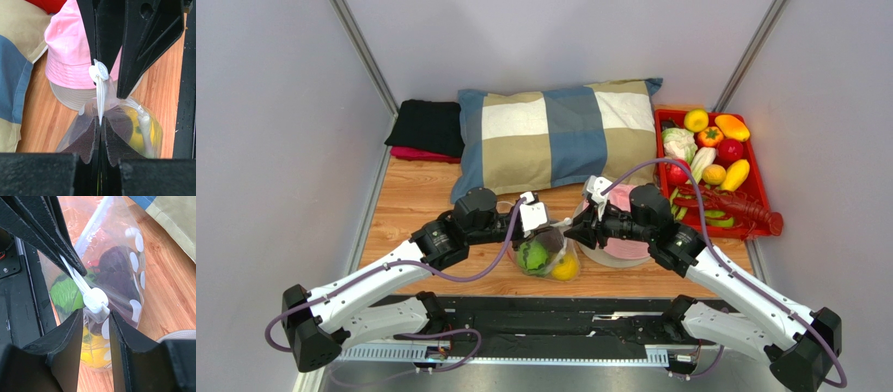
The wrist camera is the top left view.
Q: How far from the camera would you say the zipper at pixel (101, 96) is? Answer in cm. Just the number.
A: 13.9
Q: Of the surface at (107, 102) and the surface at (11, 64), which is a longer way from the camera?
A: surface at (11, 64)
Q: how far between the zipper at pixel (101, 96) and the surface at (120, 22)
Answer in cm. Just the number.
A: 6.7
Q: Let me know the depth of the surface at (120, 22). Answer in cm. Just the number.
A: 15.1
Q: distance camera the surface at (175, 60)
Answer in cm. Just the number.
A: 40.1
